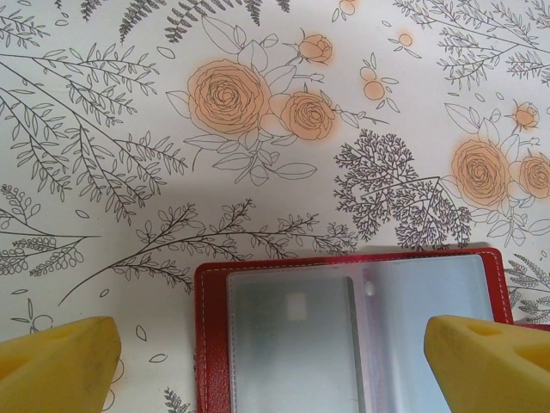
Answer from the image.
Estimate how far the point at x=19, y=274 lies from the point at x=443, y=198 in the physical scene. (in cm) 20.0 cm
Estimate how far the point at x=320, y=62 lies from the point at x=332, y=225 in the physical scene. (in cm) 8.8 cm
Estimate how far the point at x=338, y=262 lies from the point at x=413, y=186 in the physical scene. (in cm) 6.3 cm
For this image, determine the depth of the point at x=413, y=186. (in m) 0.178 m
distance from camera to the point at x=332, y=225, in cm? 16.3 cm
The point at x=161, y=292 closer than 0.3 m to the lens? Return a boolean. True
